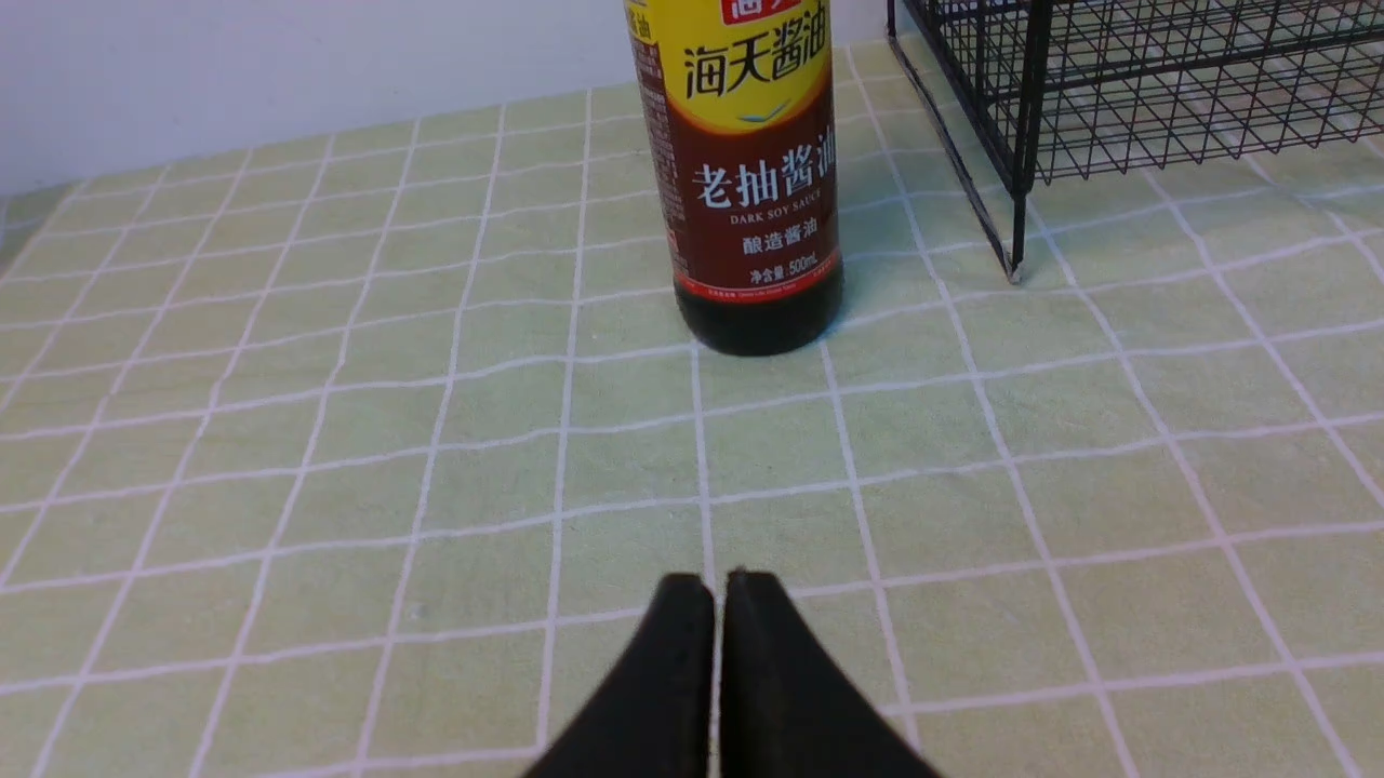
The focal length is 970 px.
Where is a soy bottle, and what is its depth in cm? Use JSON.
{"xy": [758, 196], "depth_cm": 31.0}
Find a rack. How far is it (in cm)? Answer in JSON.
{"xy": [1016, 163], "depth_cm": 34.6}
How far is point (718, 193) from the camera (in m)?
0.31
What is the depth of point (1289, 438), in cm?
29.9
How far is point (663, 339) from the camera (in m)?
0.37
